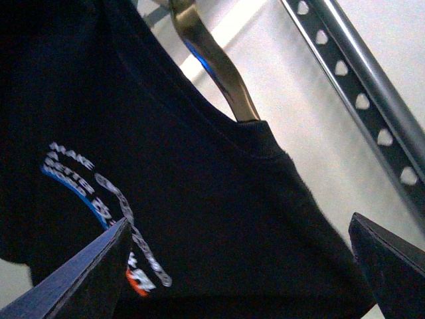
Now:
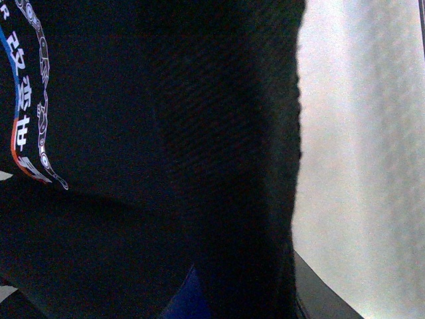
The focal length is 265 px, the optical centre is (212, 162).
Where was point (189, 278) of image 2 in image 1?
on the gripper
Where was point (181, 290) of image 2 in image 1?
on the gripper
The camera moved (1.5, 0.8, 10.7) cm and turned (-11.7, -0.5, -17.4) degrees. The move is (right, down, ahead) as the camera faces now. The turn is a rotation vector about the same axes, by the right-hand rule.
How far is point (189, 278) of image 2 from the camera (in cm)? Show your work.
Same point in image 1: it moves with the camera, so can't triangulate
Depth by eye ≈ 7.4 cm
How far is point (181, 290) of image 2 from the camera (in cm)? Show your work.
Same point in image 1: it moves with the camera, so can't triangulate
Depth by eye ≈ 7.0 cm
